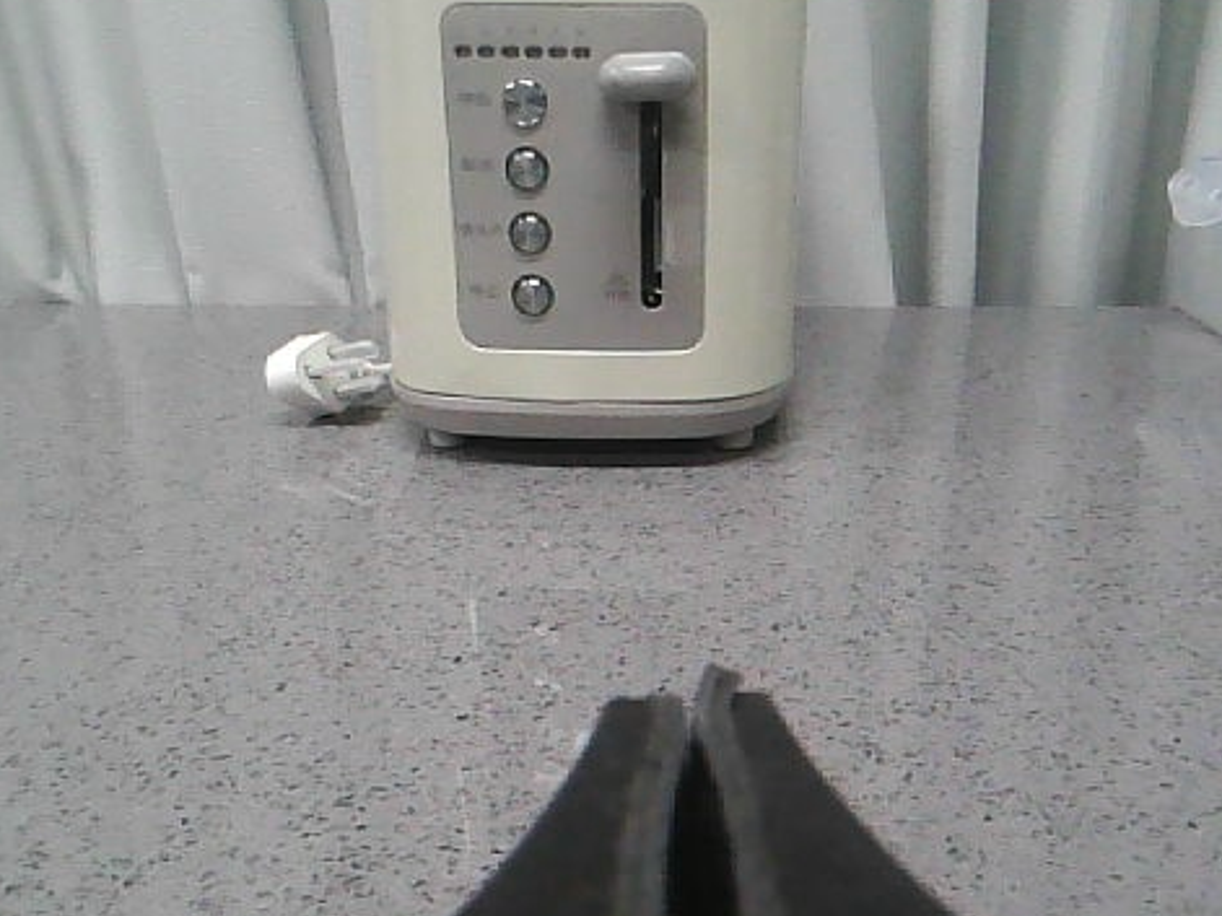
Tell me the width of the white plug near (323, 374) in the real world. Approximately 0.042 metres
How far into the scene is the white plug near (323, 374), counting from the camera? Approximately 0.489 metres
